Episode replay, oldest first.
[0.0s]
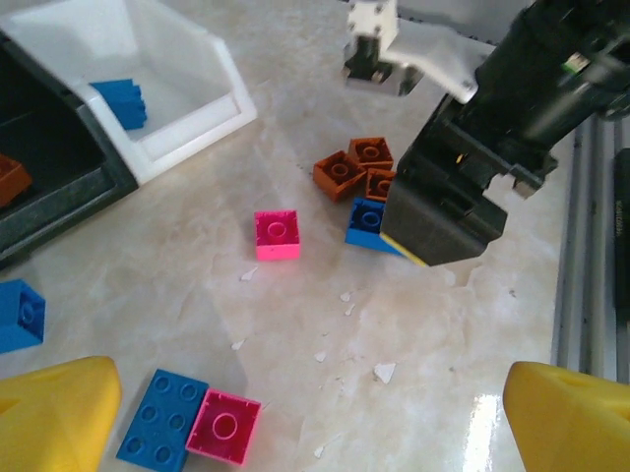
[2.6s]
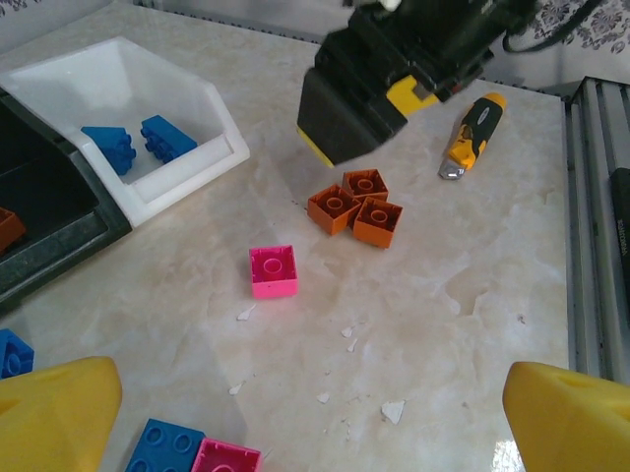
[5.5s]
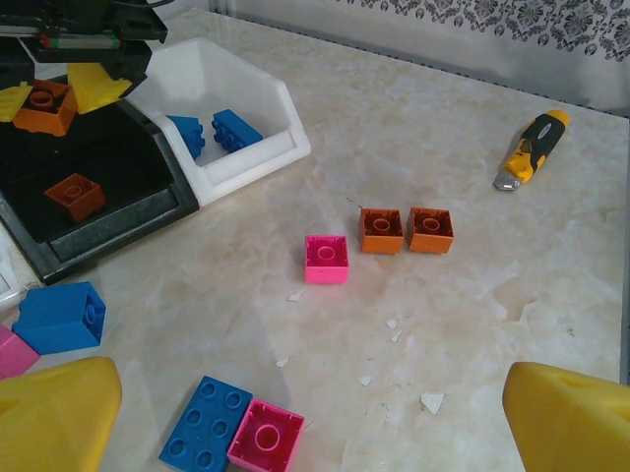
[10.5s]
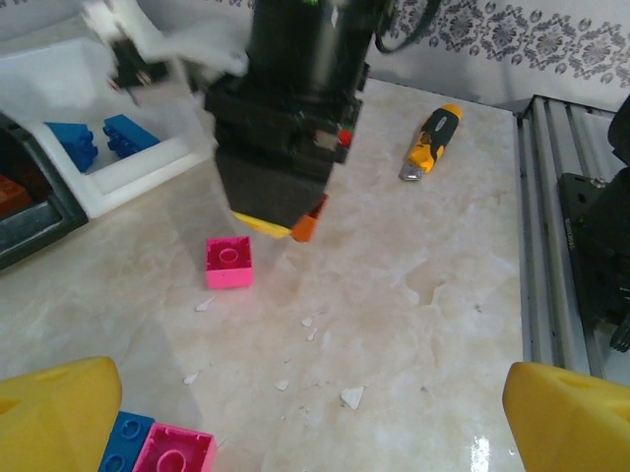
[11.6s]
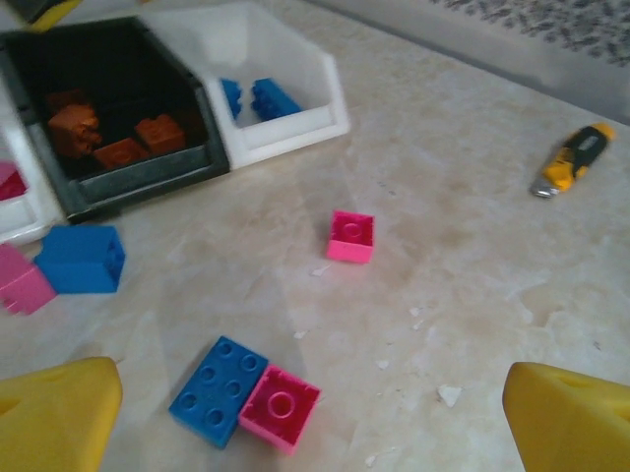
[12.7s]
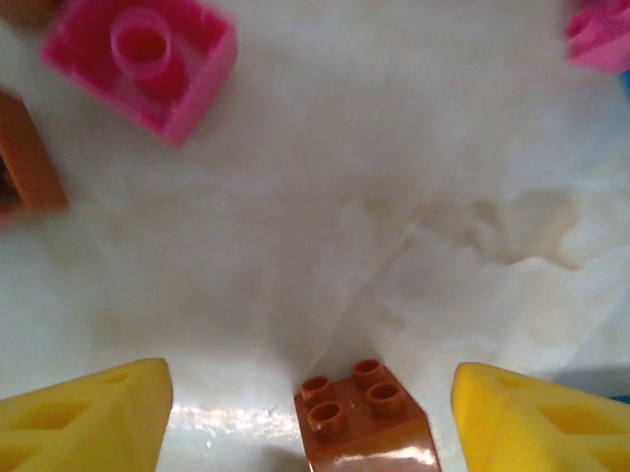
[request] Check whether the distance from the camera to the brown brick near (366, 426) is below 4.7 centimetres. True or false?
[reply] False.
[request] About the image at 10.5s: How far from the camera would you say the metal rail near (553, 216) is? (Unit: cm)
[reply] It's about 36.5 centimetres away.
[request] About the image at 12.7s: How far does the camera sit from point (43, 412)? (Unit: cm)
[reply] Roughly 7.0 centimetres.
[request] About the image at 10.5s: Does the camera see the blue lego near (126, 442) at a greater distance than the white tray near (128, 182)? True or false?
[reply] False.
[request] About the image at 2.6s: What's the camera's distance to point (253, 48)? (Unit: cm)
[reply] Roughly 54.9 centimetres from the viewpoint.
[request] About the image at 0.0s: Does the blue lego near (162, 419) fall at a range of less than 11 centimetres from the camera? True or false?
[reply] False.
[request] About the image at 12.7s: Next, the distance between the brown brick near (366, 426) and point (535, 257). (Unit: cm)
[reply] They're about 8.2 centimetres apart.
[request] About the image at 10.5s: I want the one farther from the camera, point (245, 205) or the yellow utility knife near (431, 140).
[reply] The yellow utility knife near (431, 140).
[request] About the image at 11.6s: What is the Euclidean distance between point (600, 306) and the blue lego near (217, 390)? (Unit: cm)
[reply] 28.0 centimetres
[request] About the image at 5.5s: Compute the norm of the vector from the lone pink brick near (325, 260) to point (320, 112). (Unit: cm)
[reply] Looks like 24.7 centimetres.
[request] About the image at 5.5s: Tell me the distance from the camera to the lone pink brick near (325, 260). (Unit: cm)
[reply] It's about 28.6 centimetres away.
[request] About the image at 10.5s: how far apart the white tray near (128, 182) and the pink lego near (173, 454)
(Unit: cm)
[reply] They're about 20.2 centimetres apart.
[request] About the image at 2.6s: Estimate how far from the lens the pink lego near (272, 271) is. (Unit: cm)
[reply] 27.2 centimetres from the camera.
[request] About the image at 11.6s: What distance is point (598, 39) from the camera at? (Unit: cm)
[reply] 50.0 centimetres.
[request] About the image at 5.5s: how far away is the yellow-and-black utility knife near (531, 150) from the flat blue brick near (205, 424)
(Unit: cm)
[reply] 38.7 centimetres
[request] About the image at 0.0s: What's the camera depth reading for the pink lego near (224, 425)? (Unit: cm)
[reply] Somewhere near 20.8 centimetres.
